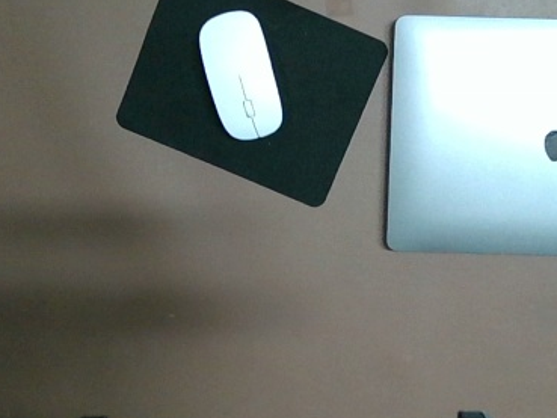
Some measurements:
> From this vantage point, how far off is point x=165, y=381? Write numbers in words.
Fifty-nine centimetres.
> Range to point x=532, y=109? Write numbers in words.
Fifty centimetres.
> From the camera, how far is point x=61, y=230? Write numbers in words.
Fifty-seven centimetres.
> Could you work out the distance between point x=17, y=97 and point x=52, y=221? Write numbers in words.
Twelve centimetres.
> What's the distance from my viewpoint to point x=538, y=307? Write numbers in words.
Fifty-four centimetres.
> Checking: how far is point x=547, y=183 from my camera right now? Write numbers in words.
Fifty-one centimetres.
